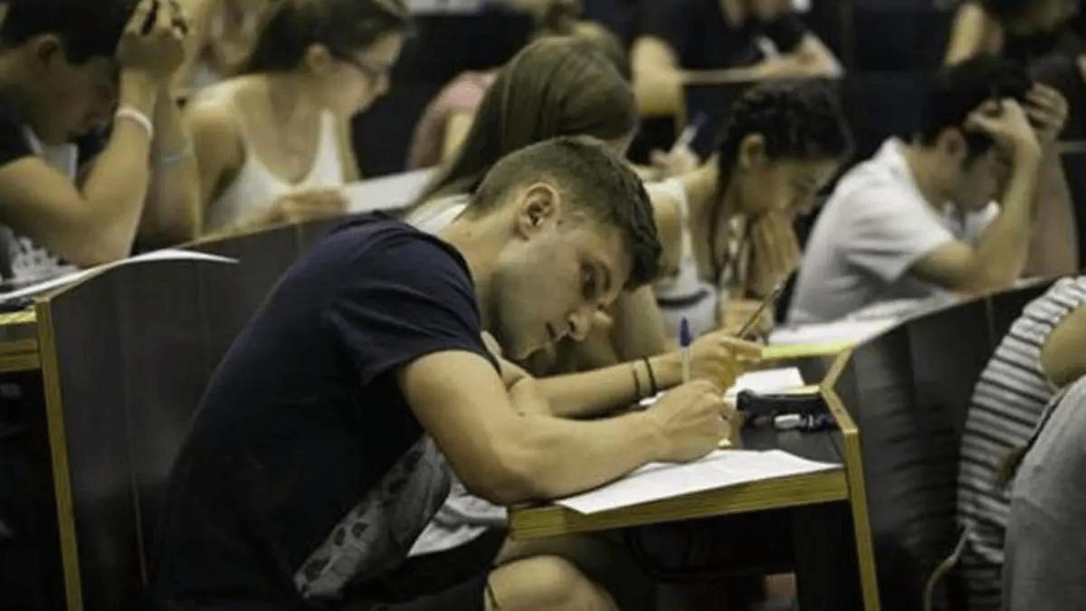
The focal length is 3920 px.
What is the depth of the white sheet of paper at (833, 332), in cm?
655.6
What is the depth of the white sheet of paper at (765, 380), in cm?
541.0
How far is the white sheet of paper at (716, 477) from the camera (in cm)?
420.3
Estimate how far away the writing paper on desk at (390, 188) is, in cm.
750.3
